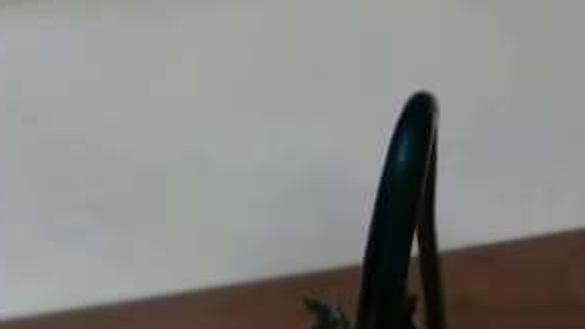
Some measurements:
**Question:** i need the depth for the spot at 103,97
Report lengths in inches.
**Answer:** 23.0 in

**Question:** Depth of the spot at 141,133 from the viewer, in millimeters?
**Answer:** 611 mm

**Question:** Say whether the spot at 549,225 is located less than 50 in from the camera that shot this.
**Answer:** Yes

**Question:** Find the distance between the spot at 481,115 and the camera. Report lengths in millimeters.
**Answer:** 637 mm

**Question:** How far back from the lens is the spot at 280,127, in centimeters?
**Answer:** 62.2 cm

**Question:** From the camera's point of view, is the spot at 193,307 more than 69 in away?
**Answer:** No

